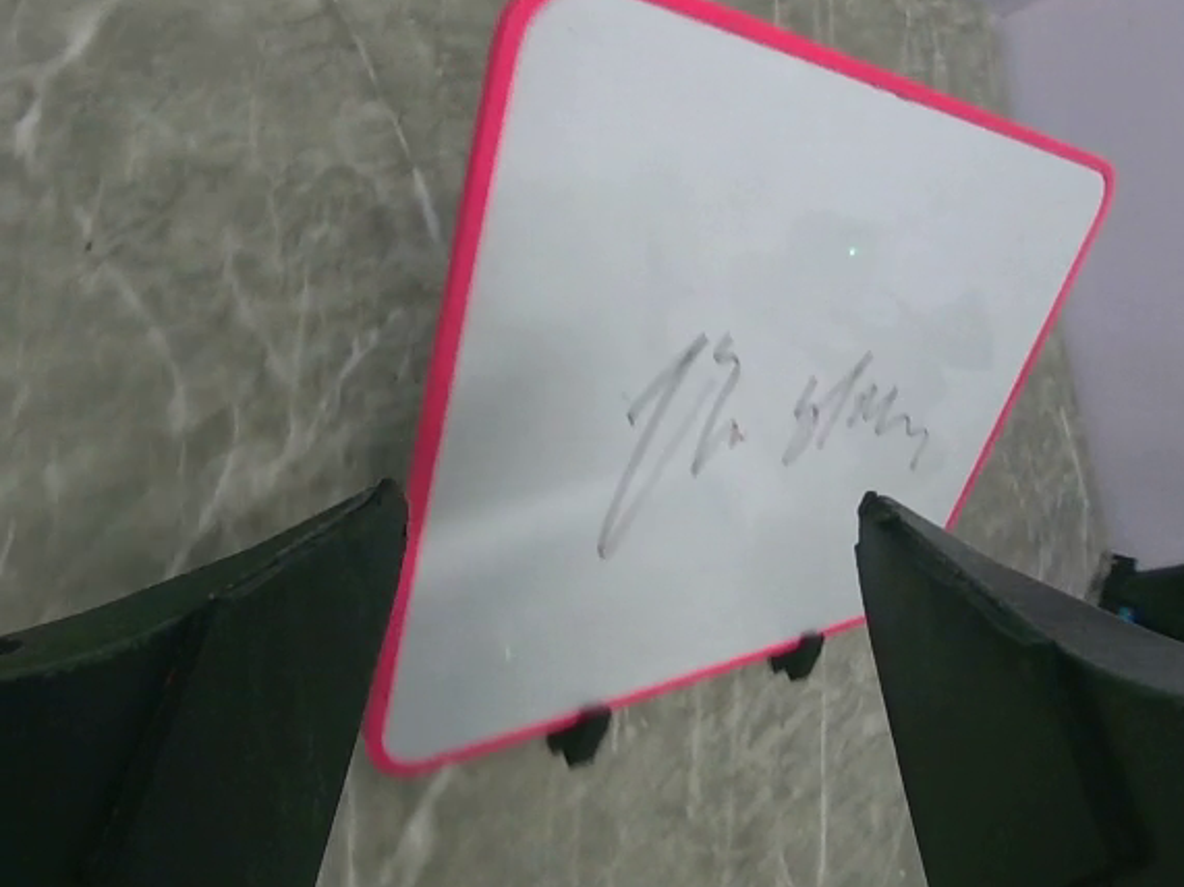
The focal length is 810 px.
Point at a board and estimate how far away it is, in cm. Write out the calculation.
Pixel: (757, 278)
Endpoints: (558, 727), (828, 51)
Apparent size = √((828 - 558)² + (727 - 51)²) = 728 px
Real size ≈ 27.7 cm
Depth = focal length · real size / apparent size = 810 · 27.7 / 728 = 30.8 cm
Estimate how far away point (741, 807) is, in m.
0.437
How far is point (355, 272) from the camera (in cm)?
33.9
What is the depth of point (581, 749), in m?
0.351
